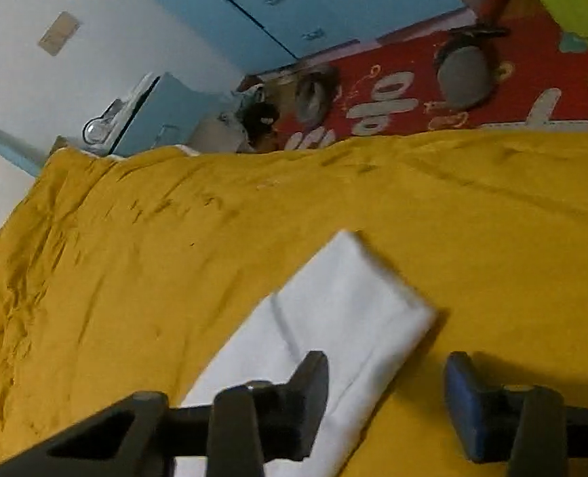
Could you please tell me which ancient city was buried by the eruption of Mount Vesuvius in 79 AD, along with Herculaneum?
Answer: The city was Pompeii.
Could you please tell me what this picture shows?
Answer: A folded white cloth lies on a wrinkled yellow sheet between dark gripper fingers, with a red patterned mat and pale blue surfaces in the background.
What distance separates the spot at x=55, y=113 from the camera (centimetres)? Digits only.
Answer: 179.2
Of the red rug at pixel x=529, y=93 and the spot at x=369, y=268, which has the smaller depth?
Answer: spot at x=369, y=268
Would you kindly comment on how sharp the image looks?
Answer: The image is rather soft and slightly blurry.
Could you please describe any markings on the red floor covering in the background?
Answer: It has pale, rounded shapes that stand out against the red.
